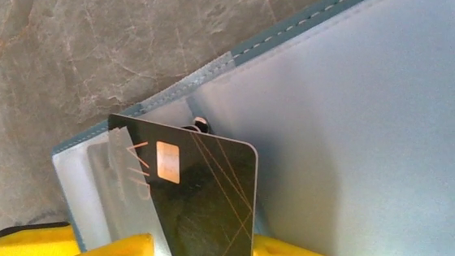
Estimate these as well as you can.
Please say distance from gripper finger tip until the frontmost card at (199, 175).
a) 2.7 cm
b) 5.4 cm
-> a)
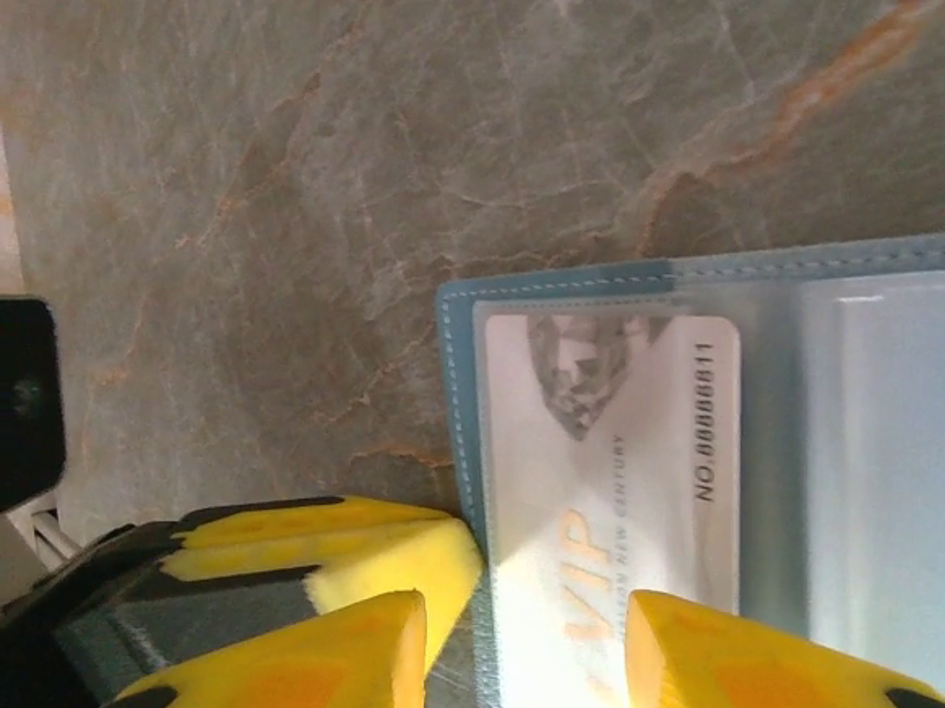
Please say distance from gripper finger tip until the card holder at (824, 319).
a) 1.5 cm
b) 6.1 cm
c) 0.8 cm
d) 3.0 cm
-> b)
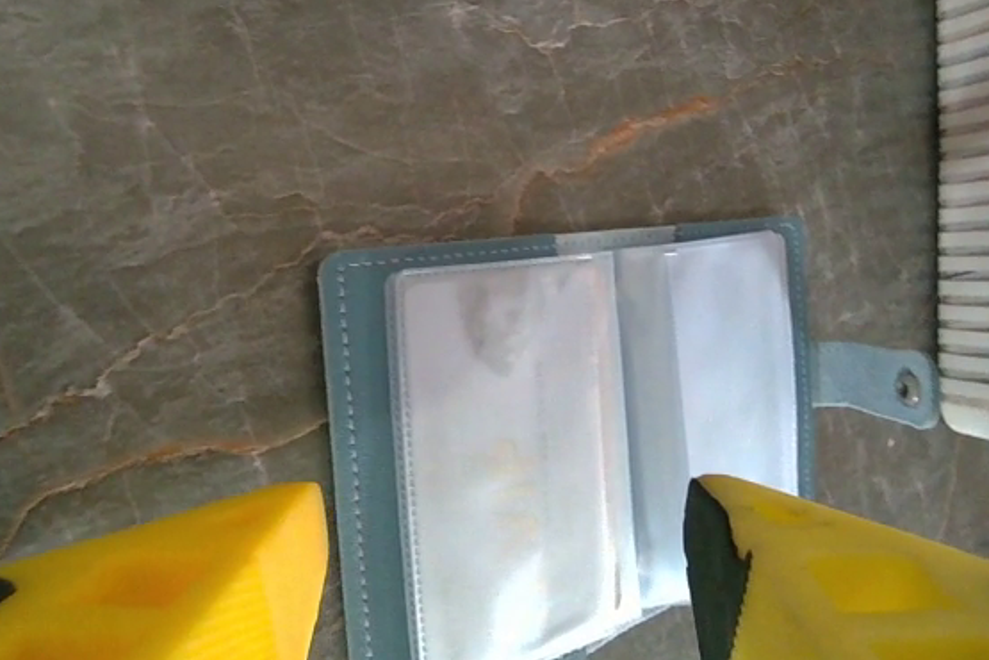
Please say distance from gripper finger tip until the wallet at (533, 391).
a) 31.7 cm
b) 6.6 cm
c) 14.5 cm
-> b)
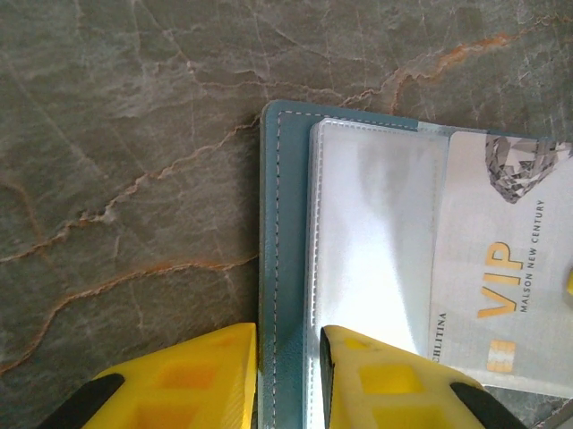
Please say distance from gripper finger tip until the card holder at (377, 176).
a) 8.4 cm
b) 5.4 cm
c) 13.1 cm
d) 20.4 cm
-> b)
